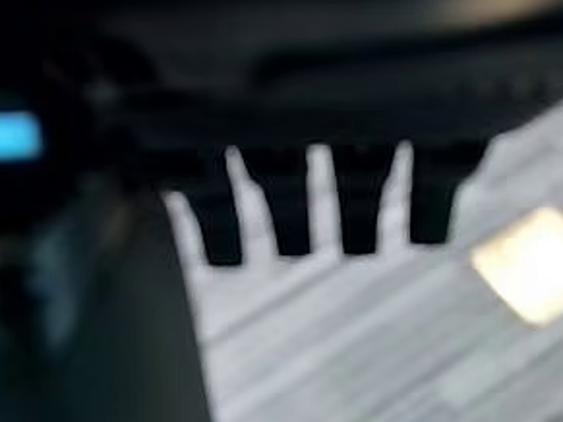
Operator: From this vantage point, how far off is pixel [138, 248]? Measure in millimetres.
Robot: 76
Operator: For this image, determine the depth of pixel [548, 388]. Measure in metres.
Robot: 0.595
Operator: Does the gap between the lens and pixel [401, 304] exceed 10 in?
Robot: yes
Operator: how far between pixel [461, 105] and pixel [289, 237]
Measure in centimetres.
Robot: 7.9
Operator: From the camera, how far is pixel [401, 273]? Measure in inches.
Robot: 27.8
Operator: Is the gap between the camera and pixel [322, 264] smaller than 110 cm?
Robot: yes
